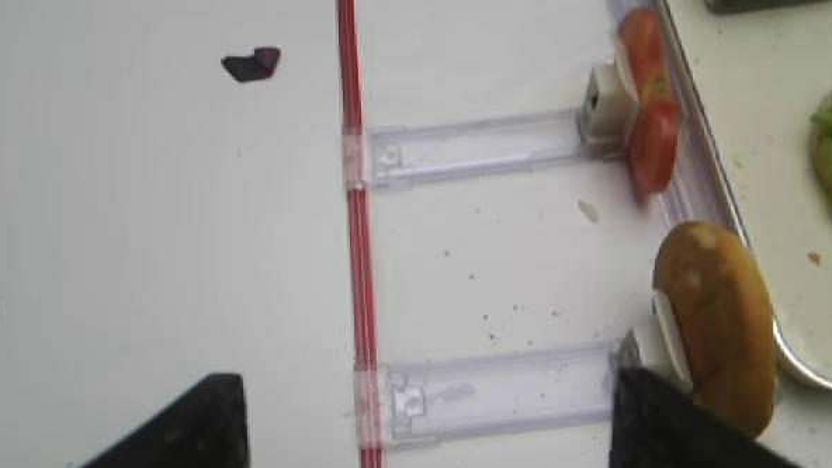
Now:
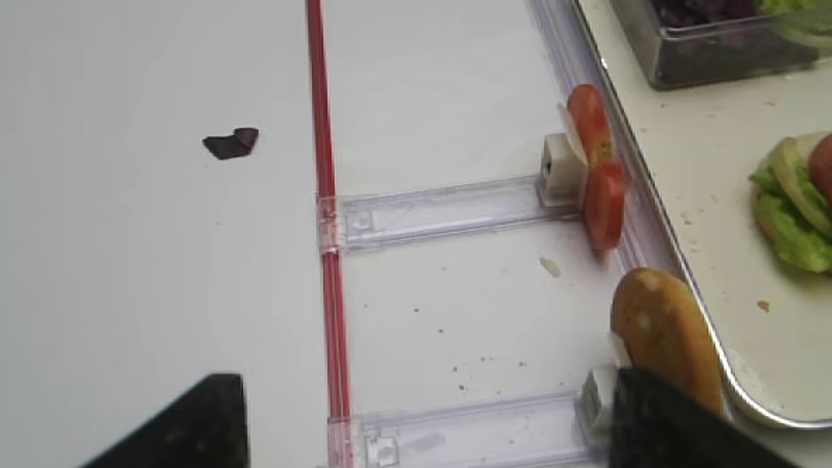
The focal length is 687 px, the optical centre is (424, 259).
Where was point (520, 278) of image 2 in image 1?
[557, 222]
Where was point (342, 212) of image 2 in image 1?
[369, 146]
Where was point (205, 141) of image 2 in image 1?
[224, 61]
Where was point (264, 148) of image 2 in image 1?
[287, 70]
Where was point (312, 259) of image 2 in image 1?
[337, 195]
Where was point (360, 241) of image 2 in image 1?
[388, 177]
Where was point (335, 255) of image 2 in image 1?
[361, 191]
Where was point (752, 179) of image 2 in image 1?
[814, 119]
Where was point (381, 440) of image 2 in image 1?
[409, 390]
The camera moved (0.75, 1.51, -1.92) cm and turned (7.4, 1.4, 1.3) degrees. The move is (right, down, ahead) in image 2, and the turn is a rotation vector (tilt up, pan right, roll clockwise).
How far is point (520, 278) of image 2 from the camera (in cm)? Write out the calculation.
In image 1: (557, 222)
Lens distortion: small
With the camera's turn undone = (557, 222) rotated by (-7.4, -1.4, -1.3) degrees = (540, 308)
Shift in y = 308 - 278 = 30 px
Pixels from centre = 308 - 259 = 49 px
Depth = (focal length * move down - pixels from centre * move ahead) / shift = (687 * 1.51 - 49 * (-1.92)) / 30 = (1037.37 - (-94.08)) / 30 = 1131.45 / 30 = 37.7 cm
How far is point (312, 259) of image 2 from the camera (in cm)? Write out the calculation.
In image 1: (337, 195)
Lens distortion: small
With the camera's turn undone = (337, 195) rotated by (-7.4, -1.4, -1.3) degrees = (320, 286)
Shift in y = 286 - 259 = 27 px
Pixels from centre = 286 - 259 = 27 px
Depth = (focal length * move down - pixels from centre * move ahead) / shift = (687 * 1.51 - 27 * (-1.92)) / 27 = (1037.37 - (-51.84)) / 27 = 1089.21 / 27 = 40.3 cm
